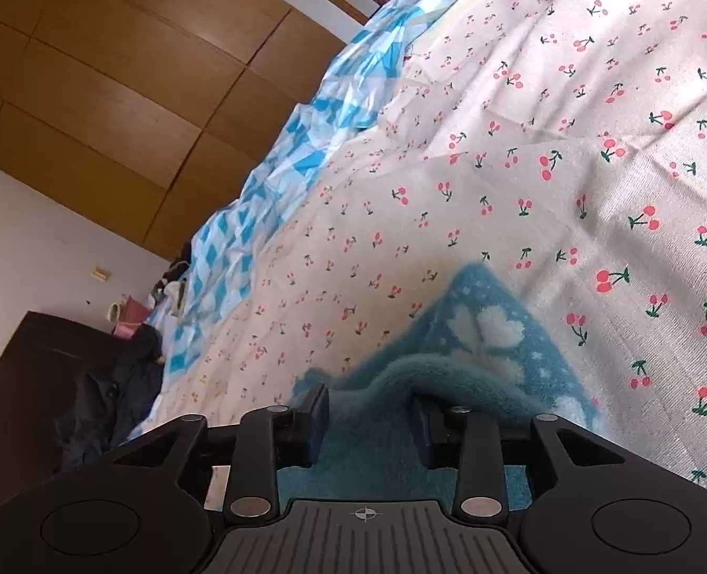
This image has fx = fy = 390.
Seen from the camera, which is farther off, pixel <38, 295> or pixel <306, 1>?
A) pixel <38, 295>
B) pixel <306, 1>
B
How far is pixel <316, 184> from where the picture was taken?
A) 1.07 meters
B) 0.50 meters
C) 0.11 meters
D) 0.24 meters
B
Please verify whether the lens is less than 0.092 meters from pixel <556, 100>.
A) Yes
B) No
B
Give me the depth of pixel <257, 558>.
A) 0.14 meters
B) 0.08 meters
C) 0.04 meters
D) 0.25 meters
C
